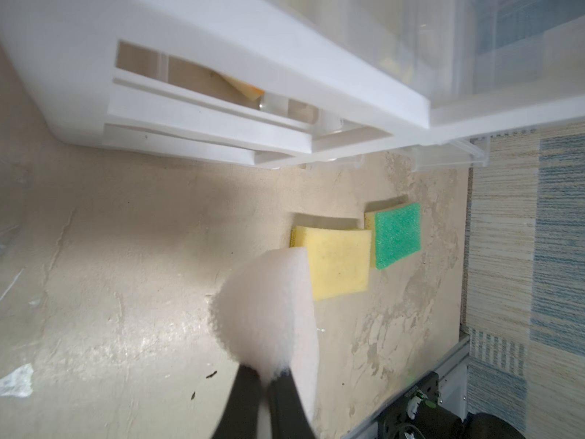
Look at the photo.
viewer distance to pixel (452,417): 16 inches
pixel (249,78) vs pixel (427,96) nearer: Pixel (249,78)
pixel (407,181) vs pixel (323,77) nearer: Pixel (323,77)
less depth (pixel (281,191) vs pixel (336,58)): Pixel (336,58)
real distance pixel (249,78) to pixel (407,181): 16 inches
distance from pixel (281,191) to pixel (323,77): 7 inches
